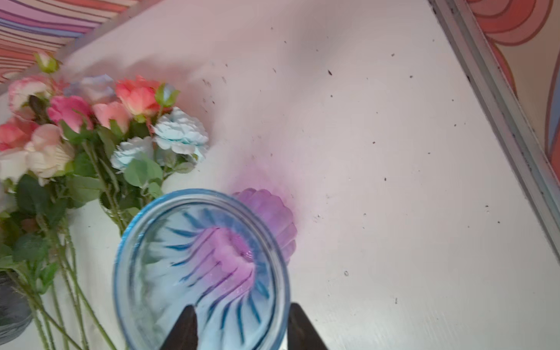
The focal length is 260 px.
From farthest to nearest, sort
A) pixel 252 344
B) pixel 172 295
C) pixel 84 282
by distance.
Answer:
pixel 84 282
pixel 172 295
pixel 252 344

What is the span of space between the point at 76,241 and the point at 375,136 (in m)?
0.471

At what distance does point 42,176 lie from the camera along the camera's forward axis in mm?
297

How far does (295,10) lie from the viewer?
14.65 inches

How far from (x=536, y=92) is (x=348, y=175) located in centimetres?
22.6

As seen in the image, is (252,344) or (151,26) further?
(151,26)

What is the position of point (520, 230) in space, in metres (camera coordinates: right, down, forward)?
(0.262, 0.057, 0.337)

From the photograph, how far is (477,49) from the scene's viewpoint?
369 mm

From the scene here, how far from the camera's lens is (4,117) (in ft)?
1.298

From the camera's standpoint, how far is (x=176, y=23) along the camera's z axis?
1.264ft

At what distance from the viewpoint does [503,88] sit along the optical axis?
0.364 metres

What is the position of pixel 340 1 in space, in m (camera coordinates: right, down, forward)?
(0.079, -0.223, 0.369)

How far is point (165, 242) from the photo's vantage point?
15.8 cm

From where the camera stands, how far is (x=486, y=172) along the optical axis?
0.343 meters

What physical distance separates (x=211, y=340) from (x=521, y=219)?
1.191 ft

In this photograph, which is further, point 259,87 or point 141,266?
point 259,87

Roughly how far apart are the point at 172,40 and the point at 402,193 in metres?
0.391

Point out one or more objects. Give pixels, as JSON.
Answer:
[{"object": "vase", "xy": [202, 261]}]
